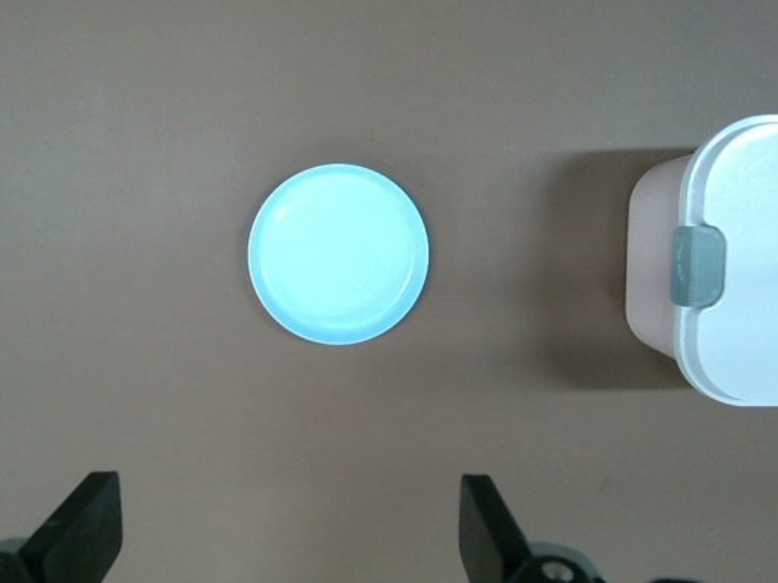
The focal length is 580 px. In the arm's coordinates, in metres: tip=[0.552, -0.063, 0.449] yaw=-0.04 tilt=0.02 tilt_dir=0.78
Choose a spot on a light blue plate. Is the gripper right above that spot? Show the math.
Light blue plate: at (339, 256)
Spot straight below the gripper: (312, 315)
Offset right in the picture: about 0.030 m
Offset up in the picture: about 0.061 m
Picture right, in the arm's axes = (cos(yaw), sin(yaw)) = (cos(-0.04), sin(-0.04)) = (0.999, -0.040)
Picture up, in the arm's axes = (-sin(yaw), cos(yaw)) = (0.040, 0.999)
Move = offset right * picture right + offset up * picture up = 0.030 * (0.999, -0.040) + 0.061 * (0.040, 0.999) = (0.032, 0.060) m
Target = tip + move = (0.552, -0.063) + (0.032, 0.060) = (0.584, -0.003) m
Length of the move = sqrt(0.032^2 + 0.060^2) = 0.068 m
Lined up (within 0.02 m)? 0.068 >= 0.02, so no
